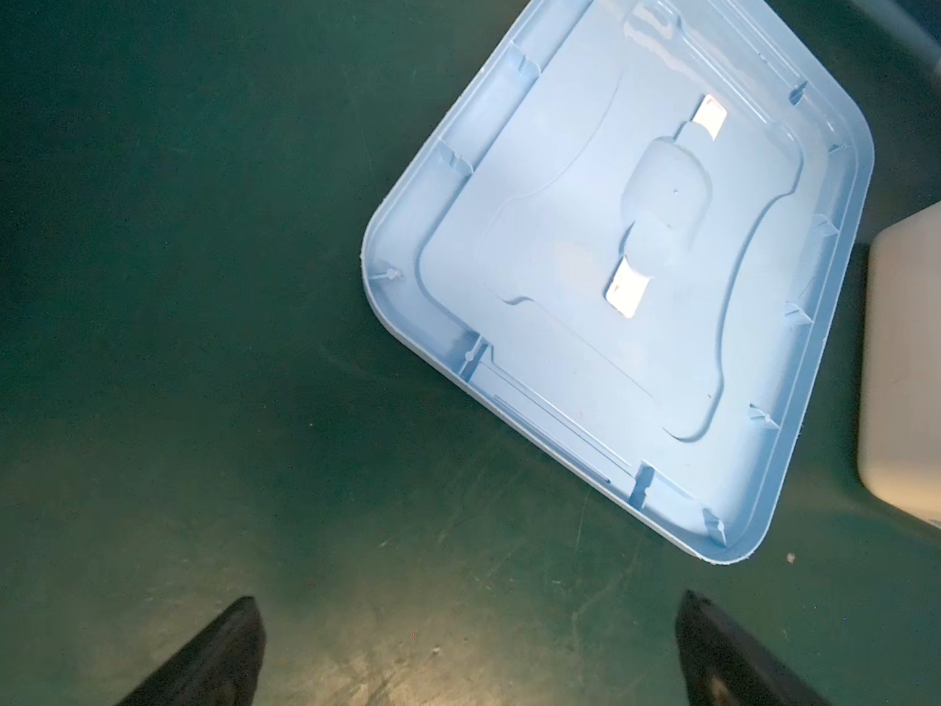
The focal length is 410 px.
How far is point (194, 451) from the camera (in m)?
0.155
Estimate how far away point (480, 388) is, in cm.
18.5
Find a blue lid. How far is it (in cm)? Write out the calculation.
Pixel: (608, 241)
Edges: (470, 84), (823, 346)
Apparent span = sqrt((823 - 470)^2 + (346 - 84)^2) = 440 px
True span: about 24.9 cm
Distance = focal length * true span / apparent span = 410 * 24.9 / 440 = 23.2 cm
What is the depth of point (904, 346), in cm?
24.8
